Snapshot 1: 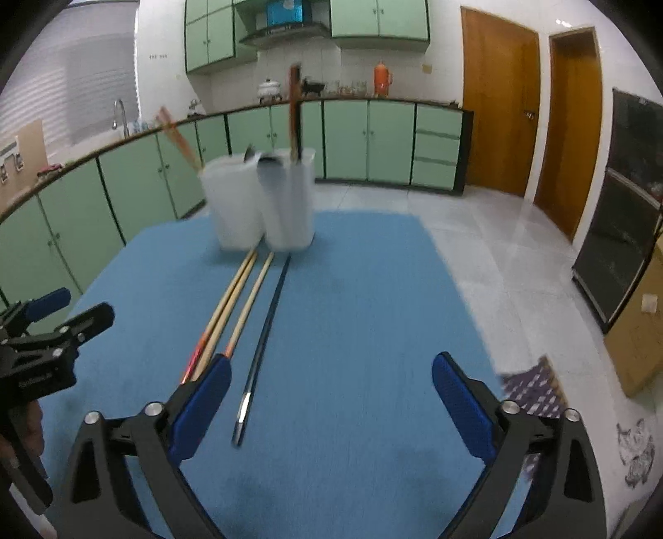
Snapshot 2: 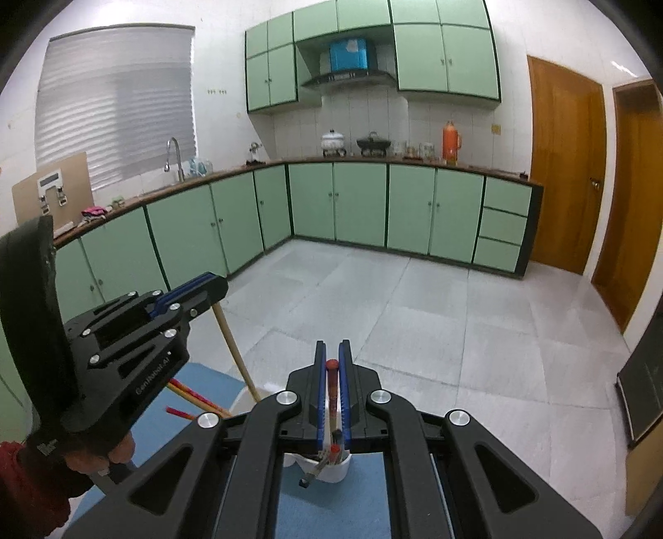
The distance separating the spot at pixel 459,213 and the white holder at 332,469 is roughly 1.880 metres.
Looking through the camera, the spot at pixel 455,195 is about 1.630 metres away.
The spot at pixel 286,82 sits 1.794 metres from the camera.
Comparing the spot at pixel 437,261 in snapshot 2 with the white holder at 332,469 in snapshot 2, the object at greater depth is the spot at pixel 437,261 in snapshot 2.
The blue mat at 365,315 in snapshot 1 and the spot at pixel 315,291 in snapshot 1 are 0.064 metres apart.
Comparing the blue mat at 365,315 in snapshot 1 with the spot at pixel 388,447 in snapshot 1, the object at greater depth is the blue mat at 365,315 in snapshot 1.
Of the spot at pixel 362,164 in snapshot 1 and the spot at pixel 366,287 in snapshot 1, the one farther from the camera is the spot at pixel 362,164 in snapshot 1.
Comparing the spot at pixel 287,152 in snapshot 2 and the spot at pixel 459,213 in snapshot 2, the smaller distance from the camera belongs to the spot at pixel 459,213 in snapshot 2.
